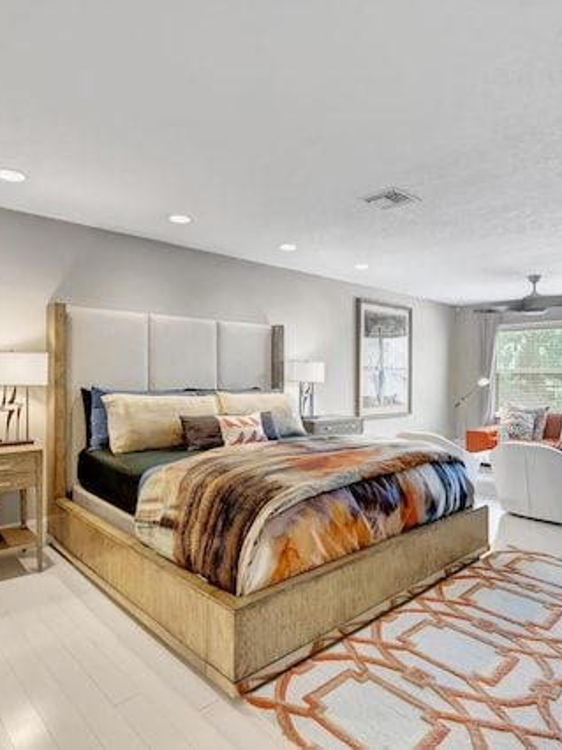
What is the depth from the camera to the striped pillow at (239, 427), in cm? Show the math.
Edge pixels: (220, 431), (263, 425)
Real size parallel to the image plane ~ 31.3 cm
Apparent size = sqrt((263 - 220)**2 + (431 - 425)**2) = 43 px
Focal length ~ 480 px
Depth = focal length * real size / apparent size = 480 * 31.3 / 43 = 349.4 cm
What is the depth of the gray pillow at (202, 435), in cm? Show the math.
Edge pixels: (182, 433), (221, 433)
Real size parallel to the image plane ~ 28.3 cm
Apparent size = 221 - 182 = 39 px
Depth = focal length * real size / apparent size = 480 * 28.3 / 39 = 348.3 cm
